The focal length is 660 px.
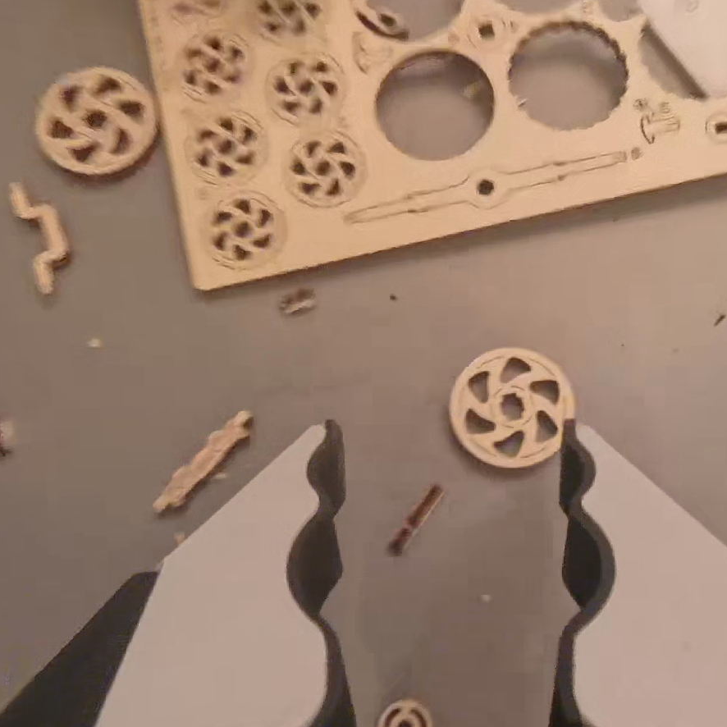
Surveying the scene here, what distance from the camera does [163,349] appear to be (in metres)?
0.188

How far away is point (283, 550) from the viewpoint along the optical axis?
93 millimetres

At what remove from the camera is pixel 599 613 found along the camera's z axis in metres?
0.077

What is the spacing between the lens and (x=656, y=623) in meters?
0.074

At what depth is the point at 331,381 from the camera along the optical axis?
17.9 centimetres

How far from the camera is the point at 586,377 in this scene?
0.170 m

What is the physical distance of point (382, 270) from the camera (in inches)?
7.36

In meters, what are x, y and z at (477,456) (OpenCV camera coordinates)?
(0.030, 0.024, 0.163)

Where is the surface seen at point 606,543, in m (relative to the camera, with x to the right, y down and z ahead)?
(0.036, 0.026, 0.090)

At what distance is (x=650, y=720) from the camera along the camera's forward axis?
0.201 ft

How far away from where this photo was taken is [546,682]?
0.146 meters
